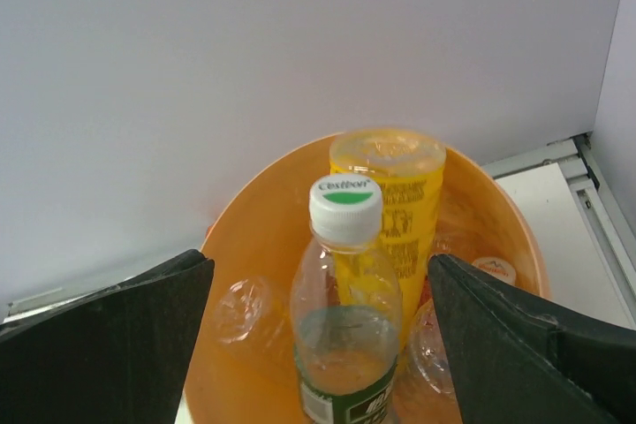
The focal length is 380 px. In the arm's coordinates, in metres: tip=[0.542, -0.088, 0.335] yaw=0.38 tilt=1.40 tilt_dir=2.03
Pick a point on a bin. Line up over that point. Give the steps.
Bin: at (258, 236)
Going straight down, the gripper lands at: (382, 305)
Gap right in the image ≈ -0.114 m
Gap up in the image ≈ 0.080 m
Image right, in the arm's axes = (cos(yaw), sin(yaw)) = (cos(0.38), sin(0.38)) = (0.929, 0.371)
Image up, in the arm's axes = (-sin(yaw), cos(yaw)) = (-0.371, 0.929)
Move = gap right × image right + gap up × image up = -0.114 × (0.929, 0.371) + 0.080 × (-0.371, 0.929) = (-0.136, 0.032) m
New position = tip + move = (0.542, -0.088) + (-0.136, 0.032) = (0.406, -0.056) m
Distance to move = √((-0.136)² + 0.032²) = 0.140 m
Lined up before the move (within 0.02 m)? 0.140 ≥ 0.02, so no
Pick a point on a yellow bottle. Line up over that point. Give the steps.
Yellow bottle: at (397, 155)
Going straight down, the gripper lands at: (382, 305)
Gap right in the image ≈ 0.024 m
Gap up in the image ≈ 0.074 m
Image right, in the arm's axes = (cos(yaw), sin(yaw)) = (cos(0.38), sin(0.38)) = (0.929, 0.371)
Image up, in the arm's axes = (-sin(yaw), cos(yaw)) = (-0.371, 0.929)
Move = gap right × image right + gap up × image up = 0.024 × (0.929, 0.371) + 0.074 × (-0.371, 0.929) = (-0.005, 0.078) m
New position = tip + move = (0.542, -0.088) + (-0.005, 0.078) = (0.537, -0.010) m
Distance to move = √((-0.005)² + 0.078²) = 0.078 m
Lined up before the move (within 0.02 m)? 0.078 ≥ 0.02, so no
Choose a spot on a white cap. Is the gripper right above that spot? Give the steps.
White cap: at (344, 193)
Going straight down, the gripper lands at: (382, 305)
Gap right in the image ≈ 0.006 m, ignoring height (the point only appears left of the landing spot because of the viewpoint)
Gap up in the image ≈ 0.035 m
Image right, in the arm's axes = (cos(yaw), sin(yaw)) = (cos(0.38), sin(0.38)) = (0.929, 0.371)
Image up, in the arm's axes = (-sin(yaw), cos(yaw)) = (-0.371, 0.929)
Move = gap right × image right + gap up × image up = 0.006 × (0.929, 0.371) + 0.035 × (-0.371, 0.929) = (-0.007, 0.035) m
New position = tip + move = (0.542, -0.088) + (-0.007, 0.035) = (0.535, -0.053) m
Distance to move = √((-0.007)² + 0.035²) = 0.036 m
Lined up (within 0.02 m)? 0.036 ≥ 0.02, so no
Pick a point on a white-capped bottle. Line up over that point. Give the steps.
White-capped bottle: at (347, 349)
Going straight down, the gripper lands at: (382, 305)
Gap right in the image ≈ -0.023 m
Gap up in the image ≈ -0.021 m
Image right, in the arm's axes = (cos(yaw), sin(yaw)) = (cos(0.38), sin(0.38)) = (0.929, 0.371)
Image up, in the arm's axes = (-sin(yaw), cos(yaw)) = (-0.371, 0.929)
Move = gap right × image right + gap up × image up = -0.023 × (0.929, 0.371) + (-0.021) × (-0.371, 0.929) = (-0.014, -0.028) m
New position = tip + move = (0.542, -0.088) + (-0.014, -0.028) = (0.528, -0.116) m
Distance to move = √((-0.014)² + (-0.028)²) = 0.031 m
Lined up before the move (within 0.02 m)? 0.031 ≥ 0.02, so no
